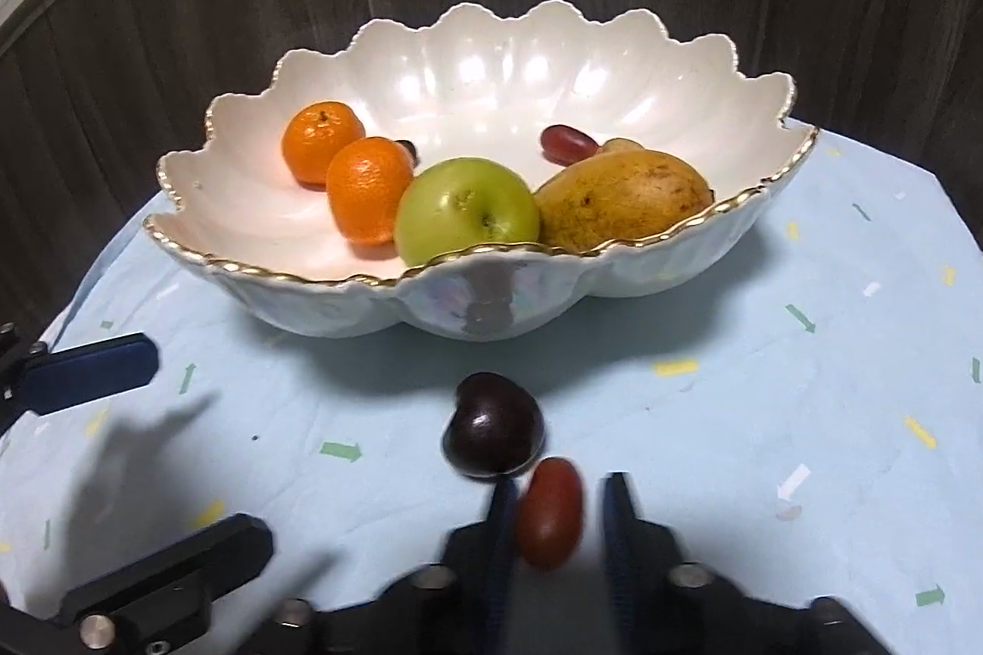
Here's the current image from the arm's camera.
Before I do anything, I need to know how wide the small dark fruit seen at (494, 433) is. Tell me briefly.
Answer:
Around 2.5 cm across.
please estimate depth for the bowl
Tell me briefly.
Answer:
About 25.5 cm from the camera.
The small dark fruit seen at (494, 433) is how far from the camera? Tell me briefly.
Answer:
Approximately 11.7 cm.
